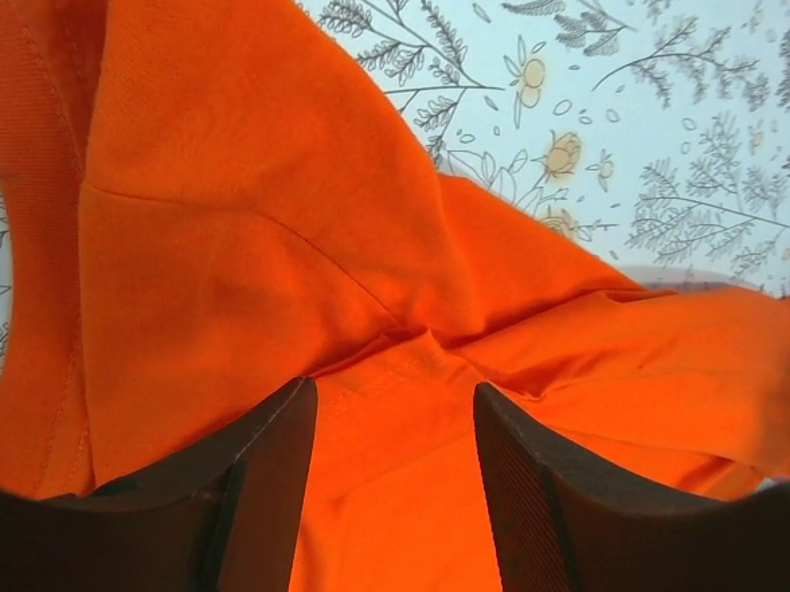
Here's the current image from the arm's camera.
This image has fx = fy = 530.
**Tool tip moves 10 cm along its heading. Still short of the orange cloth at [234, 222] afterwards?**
no

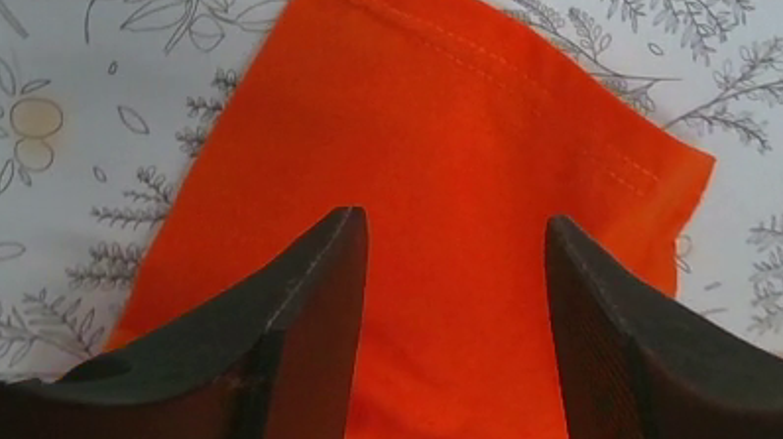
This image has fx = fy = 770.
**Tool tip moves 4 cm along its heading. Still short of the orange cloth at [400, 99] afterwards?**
yes

